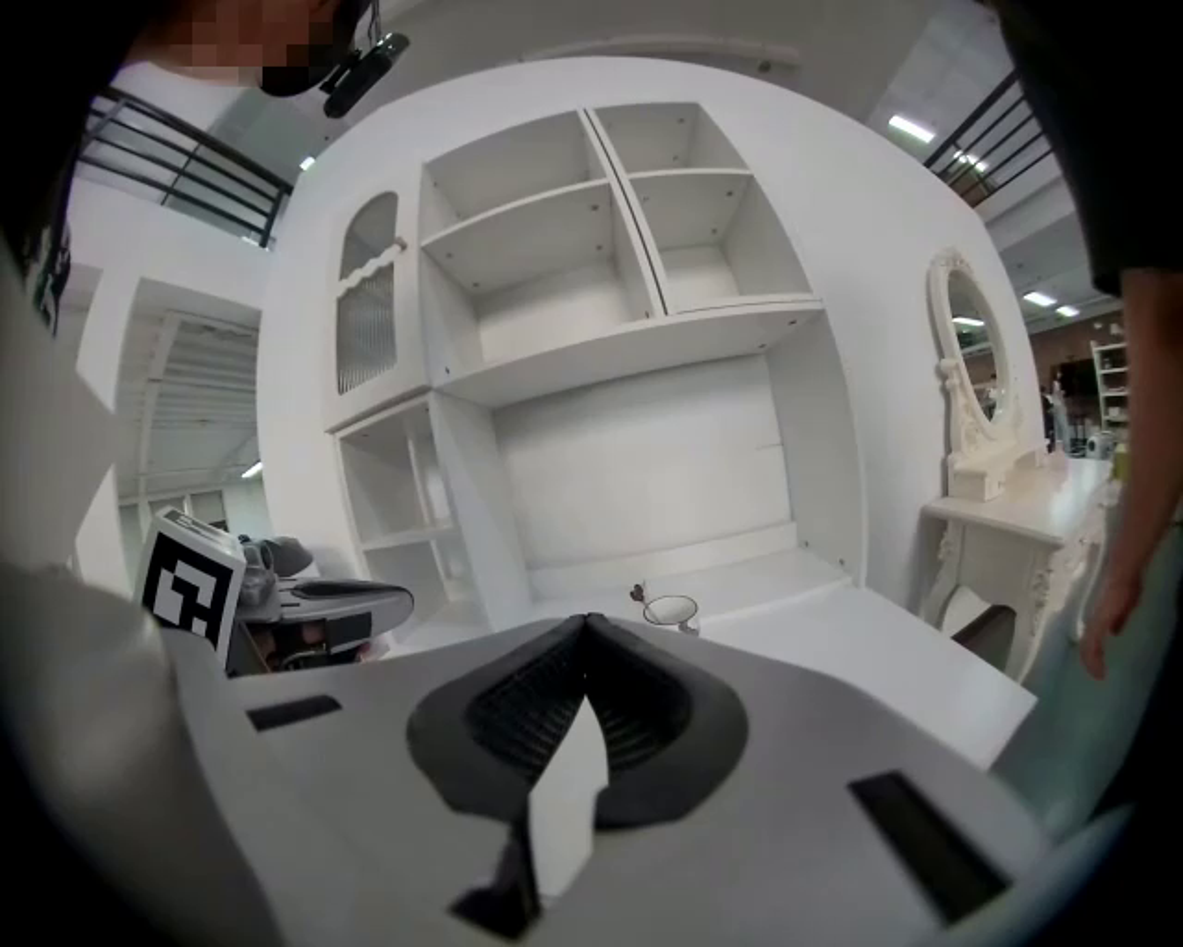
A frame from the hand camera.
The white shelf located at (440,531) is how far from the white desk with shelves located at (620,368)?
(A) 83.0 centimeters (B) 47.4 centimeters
(B) 47.4 centimeters
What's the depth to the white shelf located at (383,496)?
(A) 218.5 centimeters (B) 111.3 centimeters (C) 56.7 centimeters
(C) 56.7 centimeters
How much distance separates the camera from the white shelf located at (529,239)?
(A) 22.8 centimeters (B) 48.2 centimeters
(B) 48.2 centimeters
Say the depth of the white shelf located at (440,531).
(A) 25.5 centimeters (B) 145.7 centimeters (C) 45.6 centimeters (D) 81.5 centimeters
(C) 45.6 centimeters
